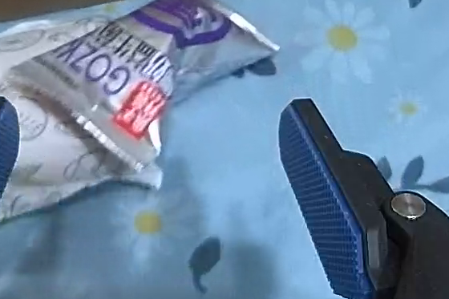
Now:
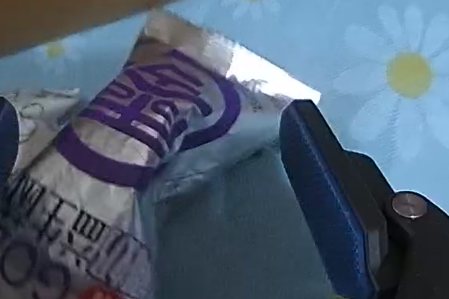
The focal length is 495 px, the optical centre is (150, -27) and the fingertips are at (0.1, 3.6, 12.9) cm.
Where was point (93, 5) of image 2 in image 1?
out of view
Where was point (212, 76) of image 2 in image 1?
[214, 12]
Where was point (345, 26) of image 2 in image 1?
[303, 7]
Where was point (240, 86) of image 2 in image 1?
[232, 21]
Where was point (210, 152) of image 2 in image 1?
[208, 56]
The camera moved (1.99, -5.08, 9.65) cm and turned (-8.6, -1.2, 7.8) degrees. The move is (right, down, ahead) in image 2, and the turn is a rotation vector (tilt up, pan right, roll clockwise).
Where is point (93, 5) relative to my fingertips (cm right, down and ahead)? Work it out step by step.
In image 1: out of view, so can't triangulate
Depth ≈ 17.4 cm
Right of the camera = (x - centre x) * depth / focal length = (93 - 150) * 17.4 / 495 = -2.0 cm
Down from the camera = (y - centre y) * depth / focal length = (5 - (-27)) * 17.4 / 495 = 1.1 cm
From the fingertips = (right, down, depth) - fingertips = (-2.0, 1.1, 17.4) - (0.1, 3.6, 12.9) = (-2.1, -2.5, 4.5) cm
Between the fingers? no
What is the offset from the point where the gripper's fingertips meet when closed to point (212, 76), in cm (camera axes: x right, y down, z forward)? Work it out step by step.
In image 1: (214, 12)
Lens distortion: small
Without the rotation = (214, 12) rotated by (8.6, 1.2, -7.8) degrees = (224, -72)
Shift in y = -72 - 76 = -148 px
Pixels from centre = -72 - (-27) = -45 px
Depth = (focal length * move down - pixels from centre * move ahead) / shift = (495 * (-5.08) - (-45) * 9.65) / (-148) = (-2514.6 - (-434.25)) / (-148) = -2080.35 / (-148) = 14.1 cm
Right of the camera = (x - centre x) * depth / focal length = (212 - 150) * 14.1 / 495 = 1.8 cm
Down from the camera = (y - centre y) * depth / focal length = (76 - (-27)) * 14.1 / 495 = 2.9 cm
From the fingertips = (right, down, depth) - fingertips = (1.8, 2.9, 14.1) - (0.1, 3.6, 12.9) = (1.7, -0.7, 1.2) cm
Between the fingers? maybe
